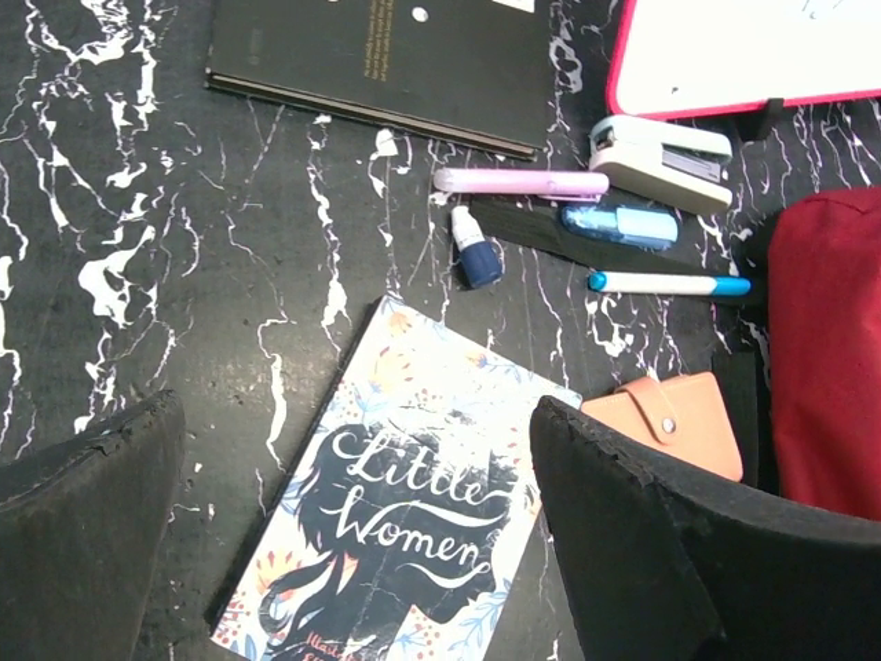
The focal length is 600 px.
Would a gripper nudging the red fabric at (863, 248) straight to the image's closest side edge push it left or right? right
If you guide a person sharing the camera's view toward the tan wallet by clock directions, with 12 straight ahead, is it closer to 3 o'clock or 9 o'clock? 3 o'clock
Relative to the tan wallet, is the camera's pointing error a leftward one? yes
